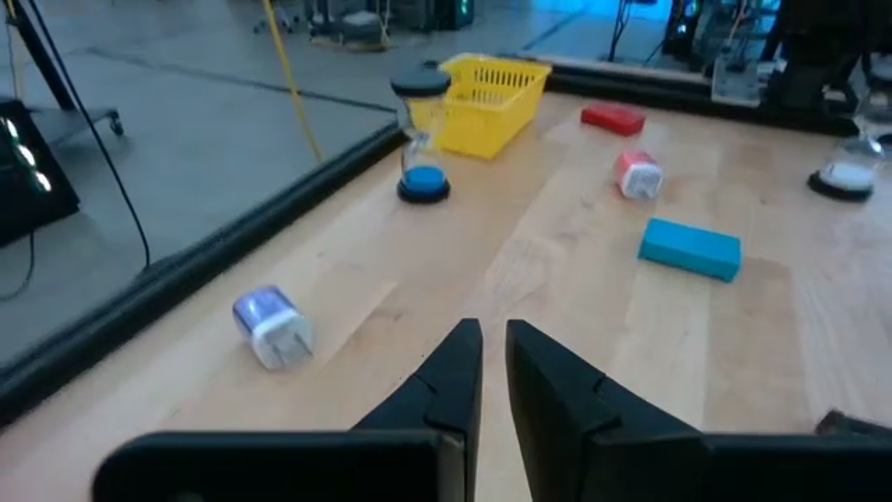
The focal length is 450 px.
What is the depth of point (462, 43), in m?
3.91
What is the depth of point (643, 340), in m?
0.26
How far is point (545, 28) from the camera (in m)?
4.11
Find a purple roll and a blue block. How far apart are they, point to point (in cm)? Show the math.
Purple roll: pixel (272, 324), depth ≈ 23.2 cm
Blue block: pixel (687, 248), depth ≈ 30.4 cm
Difference across the image ≈ 25.5 cm
Depth difference = 30.4 − 23.2 = 7.2 cm
Distance = √(difference across the image² + depth difference²) = √(25.5² + 7.2²) = 26.5 cm
